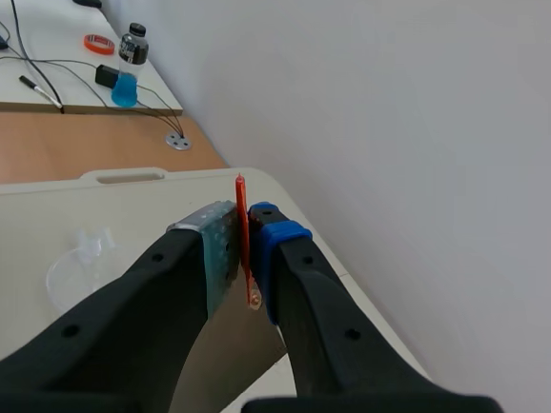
Query: how far away is the plate at (76, 279) from the camera in this shot
(in cm) Leave out the unit.
Result: 37.0
Query: Quick check: how far is the plate at (76, 279) from point (525, 282) in cm? Leave out the unit.
Result: 61.4
Query: Depth-wise, which is further back, point (351, 97) or point (538, 287)?
Result: point (351, 97)
Query: What's farther from the viewpoint: point (134, 120) or point (525, 282)?
Result: point (134, 120)
Query: Point (537, 103) is less than 20 cm from camera, true?
Result: No
